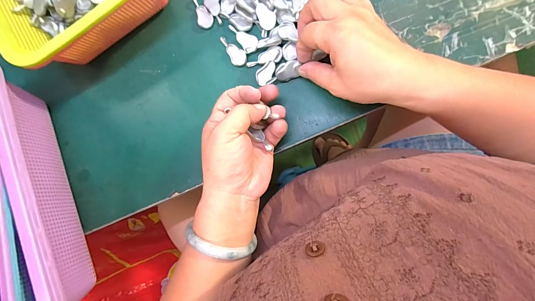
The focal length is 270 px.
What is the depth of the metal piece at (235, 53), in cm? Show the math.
Edge pixels: (222, 36), (237, 66)
Real size ~ 3.8 cm
Apparent size = sqrt((237 - 222)**2 + (66 - 36)**2) = 34 px
Depth = focal length * real size / apparent size = 270 * 3.8 / 34 = 30.2 cm
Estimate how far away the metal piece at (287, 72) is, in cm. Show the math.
Edge pixels: (275, 74), (299, 74)
Real size ~ 2.5 cm
Apparent size = 299 - 275 = 24 px
Depth = focal length * real size / apparent size = 270 * 2.5 / 24 = 28.1 cm
